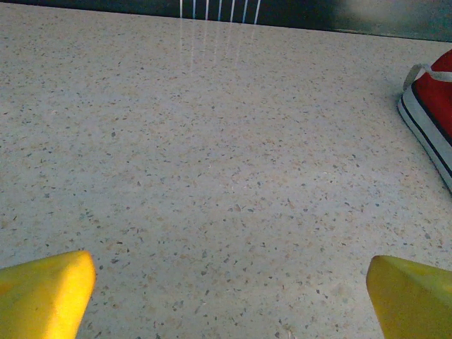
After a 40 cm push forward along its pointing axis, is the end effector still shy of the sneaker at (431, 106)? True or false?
False.
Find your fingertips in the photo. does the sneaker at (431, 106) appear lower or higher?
Higher.
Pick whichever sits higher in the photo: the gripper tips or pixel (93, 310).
The gripper tips.
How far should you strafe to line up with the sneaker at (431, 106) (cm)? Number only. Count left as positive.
-19.3
